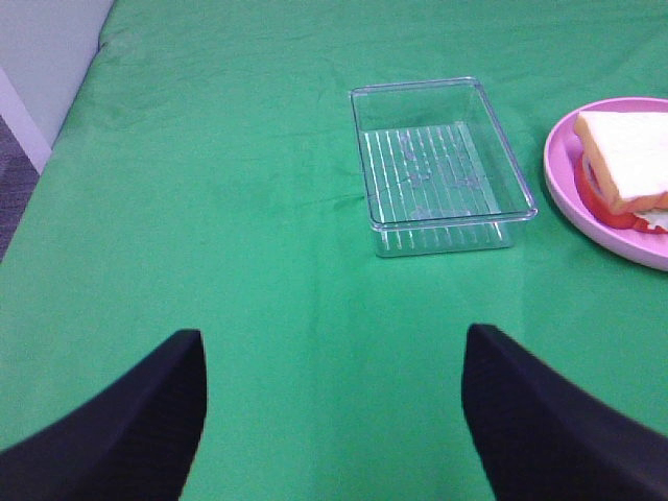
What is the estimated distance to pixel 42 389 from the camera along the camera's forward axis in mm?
377

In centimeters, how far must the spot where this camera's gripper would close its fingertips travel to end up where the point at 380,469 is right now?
24.9

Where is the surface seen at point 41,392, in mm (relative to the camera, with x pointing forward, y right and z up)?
(375, -210, -119)

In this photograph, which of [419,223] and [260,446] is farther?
[419,223]

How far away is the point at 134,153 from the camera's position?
0.54 meters

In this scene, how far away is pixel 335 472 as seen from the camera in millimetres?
334

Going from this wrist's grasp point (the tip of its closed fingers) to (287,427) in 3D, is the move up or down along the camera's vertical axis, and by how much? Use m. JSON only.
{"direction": "down", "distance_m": 0.105}

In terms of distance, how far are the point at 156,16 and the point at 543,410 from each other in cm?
77.8

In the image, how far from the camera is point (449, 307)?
1.340 ft

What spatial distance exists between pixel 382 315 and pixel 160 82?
1.350ft

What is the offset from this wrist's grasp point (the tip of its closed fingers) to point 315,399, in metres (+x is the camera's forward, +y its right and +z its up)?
(0.244, -0.011, -0.089)

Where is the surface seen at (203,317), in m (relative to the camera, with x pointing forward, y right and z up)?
(0.411, -0.103, -0.072)

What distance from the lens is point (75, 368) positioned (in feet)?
1.27

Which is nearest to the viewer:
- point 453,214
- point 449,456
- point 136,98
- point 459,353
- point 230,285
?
point 449,456

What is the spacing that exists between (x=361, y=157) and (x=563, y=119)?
0.673 feet

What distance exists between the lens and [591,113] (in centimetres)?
47.1

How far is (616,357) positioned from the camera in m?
0.38

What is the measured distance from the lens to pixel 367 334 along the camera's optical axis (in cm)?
39.6

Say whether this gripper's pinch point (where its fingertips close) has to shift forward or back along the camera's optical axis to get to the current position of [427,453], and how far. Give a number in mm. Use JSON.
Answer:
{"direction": "forward", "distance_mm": 218}

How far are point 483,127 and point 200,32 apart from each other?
0.41 m

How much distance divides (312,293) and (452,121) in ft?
0.85

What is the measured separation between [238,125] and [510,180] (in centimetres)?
29.3

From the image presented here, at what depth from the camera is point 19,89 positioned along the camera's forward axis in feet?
1.67

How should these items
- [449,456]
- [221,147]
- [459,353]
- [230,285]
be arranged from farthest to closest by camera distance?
1. [221,147]
2. [230,285]
3. [459,353]
4. [449,456]

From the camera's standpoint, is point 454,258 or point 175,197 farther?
point 175,197

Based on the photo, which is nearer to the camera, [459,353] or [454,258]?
[459,353]

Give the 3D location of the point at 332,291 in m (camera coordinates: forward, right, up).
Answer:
(0.422, 0.000, -0.053)
